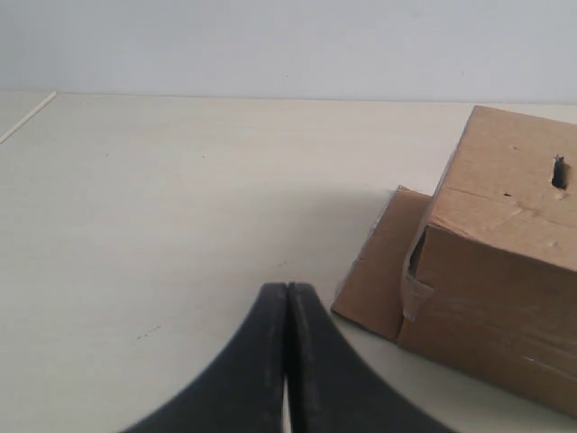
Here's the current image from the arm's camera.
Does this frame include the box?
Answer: yep
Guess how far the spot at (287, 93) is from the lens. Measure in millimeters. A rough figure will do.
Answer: around 656mm
